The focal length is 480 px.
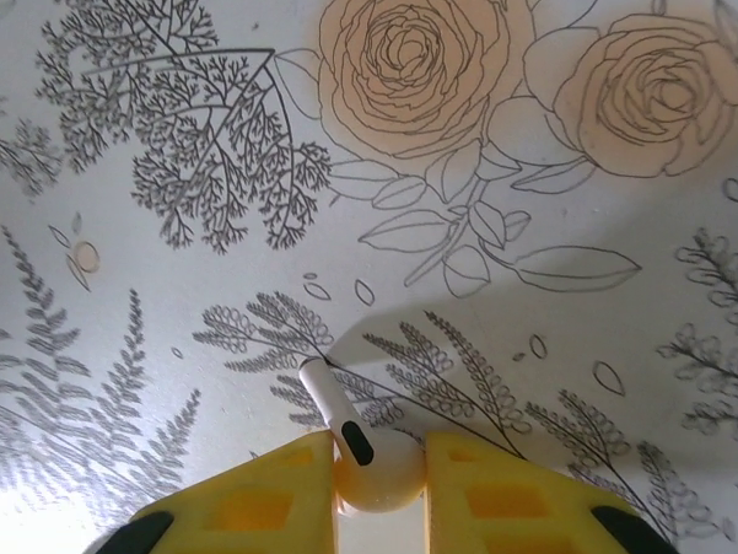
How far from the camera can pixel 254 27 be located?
0.098 m

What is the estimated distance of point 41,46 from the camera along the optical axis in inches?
4.51

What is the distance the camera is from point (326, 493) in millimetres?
69

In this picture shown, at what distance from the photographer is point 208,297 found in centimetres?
10.9

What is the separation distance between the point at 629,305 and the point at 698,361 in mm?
15

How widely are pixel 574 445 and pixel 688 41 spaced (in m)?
0.071

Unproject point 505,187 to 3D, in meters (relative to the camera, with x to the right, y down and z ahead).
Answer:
(0.025, -0.016, 0.086)

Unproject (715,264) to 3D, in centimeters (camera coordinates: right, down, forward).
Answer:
(5.7, -0.2, 7.8)

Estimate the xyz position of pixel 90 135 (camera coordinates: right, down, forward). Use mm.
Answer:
(-66, -34, 113)

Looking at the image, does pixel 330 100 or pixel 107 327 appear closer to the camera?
pixel 330 100

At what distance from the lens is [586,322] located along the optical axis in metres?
0.085

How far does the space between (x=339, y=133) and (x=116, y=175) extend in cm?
5.7

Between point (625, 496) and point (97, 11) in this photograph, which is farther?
point (97, 11)

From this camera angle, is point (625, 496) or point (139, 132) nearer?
point (625, 496)

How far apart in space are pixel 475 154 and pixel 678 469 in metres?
0.067

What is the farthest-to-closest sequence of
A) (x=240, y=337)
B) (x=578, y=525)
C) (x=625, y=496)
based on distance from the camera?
(x=240, y=337) > (x=625, y=496) > (x=578, y=525)

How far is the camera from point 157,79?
10.6 cm

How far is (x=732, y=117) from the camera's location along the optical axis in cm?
7.5

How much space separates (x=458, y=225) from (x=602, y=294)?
0.028m

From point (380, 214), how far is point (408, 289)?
16 mm

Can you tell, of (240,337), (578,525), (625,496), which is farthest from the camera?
(240,337)

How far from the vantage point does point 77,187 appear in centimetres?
11.6

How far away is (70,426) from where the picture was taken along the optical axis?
12.7 cm
